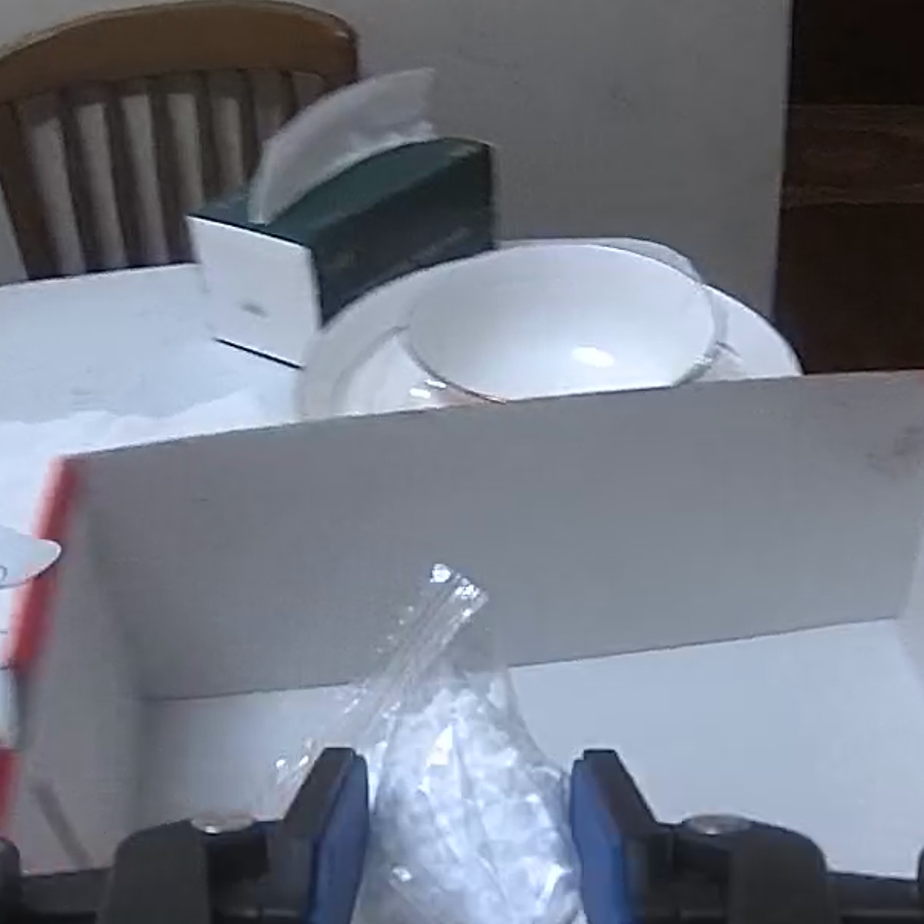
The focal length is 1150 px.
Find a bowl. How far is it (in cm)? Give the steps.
Position in the image: (527, 321)
Opposite edges: (407, 332), (717, 304)
Size in the image = √((717 - 407)² + (332 - 304)²) = 311 px
Physical size ≈ 11.7 cm
Distance = focal length · physical size / size in the image = 1150 · 11.7 / 311 = 43.3 cm
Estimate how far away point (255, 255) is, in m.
0.54
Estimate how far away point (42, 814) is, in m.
0.26
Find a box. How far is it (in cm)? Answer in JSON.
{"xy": [800, 598], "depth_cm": 39.2}
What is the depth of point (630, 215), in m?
1.37
